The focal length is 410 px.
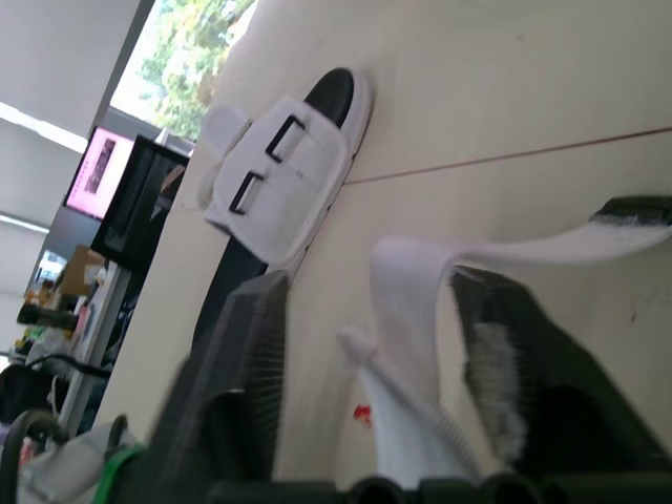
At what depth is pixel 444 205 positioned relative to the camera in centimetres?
21.3

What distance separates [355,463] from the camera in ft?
0.653

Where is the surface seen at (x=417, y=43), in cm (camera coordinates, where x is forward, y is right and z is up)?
(28.7, 5.7, 14.8)

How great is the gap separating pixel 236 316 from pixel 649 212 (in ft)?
0.437

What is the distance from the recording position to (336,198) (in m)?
0.298

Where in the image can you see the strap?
(408, 316)

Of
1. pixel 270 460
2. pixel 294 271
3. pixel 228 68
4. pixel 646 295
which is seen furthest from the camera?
pixel 228 68

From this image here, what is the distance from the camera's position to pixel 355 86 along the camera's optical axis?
289 mm

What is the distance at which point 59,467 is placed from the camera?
19.4 centimetres

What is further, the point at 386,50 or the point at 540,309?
the point at 386,50

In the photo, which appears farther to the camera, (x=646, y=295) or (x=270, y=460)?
(x=646, y=295)

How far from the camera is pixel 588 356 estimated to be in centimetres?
7.0

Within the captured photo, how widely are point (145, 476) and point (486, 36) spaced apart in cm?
26.0

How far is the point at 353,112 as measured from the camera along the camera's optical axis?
28.5cm

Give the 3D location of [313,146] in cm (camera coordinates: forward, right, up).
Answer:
(27.0, -1.5, 7.1)

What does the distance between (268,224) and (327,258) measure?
1.83 inches

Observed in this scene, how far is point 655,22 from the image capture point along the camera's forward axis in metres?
0.158

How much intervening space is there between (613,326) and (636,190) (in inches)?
1.92
